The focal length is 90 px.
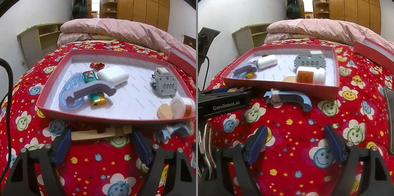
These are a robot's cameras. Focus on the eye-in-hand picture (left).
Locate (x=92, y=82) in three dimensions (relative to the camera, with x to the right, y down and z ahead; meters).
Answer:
(-0.008, -0.022, 0.129)

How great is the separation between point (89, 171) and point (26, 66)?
5.143ft

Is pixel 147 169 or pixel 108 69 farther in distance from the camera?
pixel 108 69

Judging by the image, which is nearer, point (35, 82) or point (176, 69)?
point (35, 82)

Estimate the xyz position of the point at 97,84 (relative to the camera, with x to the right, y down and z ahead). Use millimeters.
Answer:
(0, -19, 129)

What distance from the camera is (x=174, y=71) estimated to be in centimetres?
17.7

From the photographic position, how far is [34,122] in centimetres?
11.9

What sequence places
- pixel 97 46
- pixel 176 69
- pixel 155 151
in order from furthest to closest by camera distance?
pixel 97 46 > pixel 176 69 > pixel 155 151

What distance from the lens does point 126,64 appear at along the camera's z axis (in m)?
0.217

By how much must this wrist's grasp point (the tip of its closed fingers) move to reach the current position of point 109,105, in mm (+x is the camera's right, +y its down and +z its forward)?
(13, -30, 11)

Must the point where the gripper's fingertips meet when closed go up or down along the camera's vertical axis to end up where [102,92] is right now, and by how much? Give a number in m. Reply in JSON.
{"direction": "up", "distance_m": 0.051}

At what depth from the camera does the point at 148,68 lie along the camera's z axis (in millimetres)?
215

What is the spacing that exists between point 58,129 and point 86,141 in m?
0.043

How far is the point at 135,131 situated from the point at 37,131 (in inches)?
5.38

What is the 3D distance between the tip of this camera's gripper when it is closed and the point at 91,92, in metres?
0.052

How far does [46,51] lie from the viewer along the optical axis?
143.7 centimetres

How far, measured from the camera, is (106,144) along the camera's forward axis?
0.343 ft

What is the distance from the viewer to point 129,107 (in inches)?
5.44

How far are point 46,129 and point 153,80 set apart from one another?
0.216m

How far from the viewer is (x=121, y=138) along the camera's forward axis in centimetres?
11.0

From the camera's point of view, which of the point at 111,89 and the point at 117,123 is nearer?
the point at 117,123

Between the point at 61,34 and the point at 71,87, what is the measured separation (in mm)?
770

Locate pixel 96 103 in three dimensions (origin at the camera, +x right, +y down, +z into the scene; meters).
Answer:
(-0.003, 0.008, 0.136)

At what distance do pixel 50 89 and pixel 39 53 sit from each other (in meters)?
1.225

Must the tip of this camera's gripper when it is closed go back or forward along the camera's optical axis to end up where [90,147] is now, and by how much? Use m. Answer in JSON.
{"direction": "back", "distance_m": 0.026}

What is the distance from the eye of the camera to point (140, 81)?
0.586 feet

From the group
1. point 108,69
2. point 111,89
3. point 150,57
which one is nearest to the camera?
point 111,89
